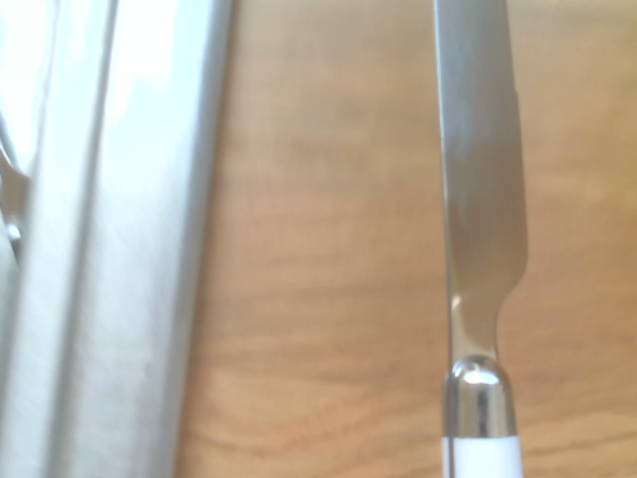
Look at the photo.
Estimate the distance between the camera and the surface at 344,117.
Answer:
About 19.5 cm
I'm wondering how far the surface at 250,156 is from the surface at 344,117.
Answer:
About 2.5 cm
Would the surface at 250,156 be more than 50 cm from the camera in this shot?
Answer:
No
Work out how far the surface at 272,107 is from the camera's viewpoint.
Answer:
About 19.5 cm
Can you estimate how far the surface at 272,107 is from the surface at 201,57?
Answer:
About 2.1 cm
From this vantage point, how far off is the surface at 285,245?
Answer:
About 19.1 cm
